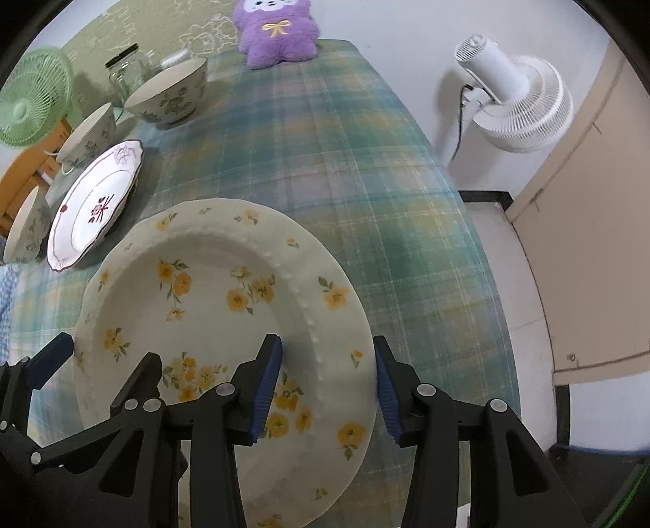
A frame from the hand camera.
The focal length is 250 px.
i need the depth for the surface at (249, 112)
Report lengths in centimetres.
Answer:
23.8
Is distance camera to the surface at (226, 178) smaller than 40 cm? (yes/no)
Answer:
Yes.
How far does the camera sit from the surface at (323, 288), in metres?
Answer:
0.114
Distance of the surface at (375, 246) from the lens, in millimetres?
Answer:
168
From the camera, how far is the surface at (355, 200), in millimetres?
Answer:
182
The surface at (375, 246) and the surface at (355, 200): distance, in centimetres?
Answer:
4.2
